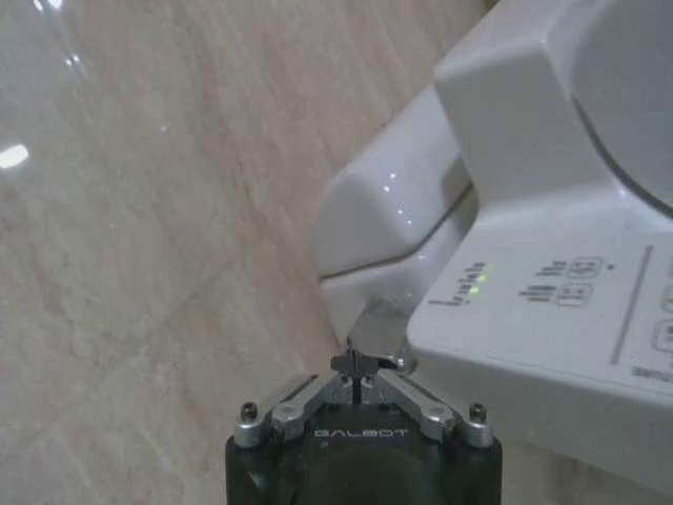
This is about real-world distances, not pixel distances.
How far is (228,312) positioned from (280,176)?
0.126 meters

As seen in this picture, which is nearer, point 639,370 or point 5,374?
point 639,370

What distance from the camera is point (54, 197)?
0.278 metres

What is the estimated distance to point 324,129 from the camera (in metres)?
0.416

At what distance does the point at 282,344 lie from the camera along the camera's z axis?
347 millimetres

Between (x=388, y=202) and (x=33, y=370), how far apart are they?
0.930ft

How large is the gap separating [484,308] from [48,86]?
0.366 meters

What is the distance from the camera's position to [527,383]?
0.414ft

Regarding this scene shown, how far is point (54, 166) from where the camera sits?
0.281 m

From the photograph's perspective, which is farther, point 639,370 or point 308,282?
point 308,282

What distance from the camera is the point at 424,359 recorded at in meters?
0.165

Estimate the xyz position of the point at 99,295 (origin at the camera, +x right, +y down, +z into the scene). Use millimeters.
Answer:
(-200, 20, 282)

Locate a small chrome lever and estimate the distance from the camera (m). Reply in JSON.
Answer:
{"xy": [376, 329], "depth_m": 0.246}

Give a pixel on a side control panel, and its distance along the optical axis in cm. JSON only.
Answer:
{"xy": [568, 317], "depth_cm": 12.8}

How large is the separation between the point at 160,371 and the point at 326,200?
183 mm

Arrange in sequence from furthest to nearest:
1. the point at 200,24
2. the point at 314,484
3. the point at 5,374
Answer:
the point at 200,24
the point at 5,374
the point at 314,484

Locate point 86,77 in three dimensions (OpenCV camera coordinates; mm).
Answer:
(-226, -125, 302)

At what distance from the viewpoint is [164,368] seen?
296 mm

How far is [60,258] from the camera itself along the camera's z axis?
27.4 cm
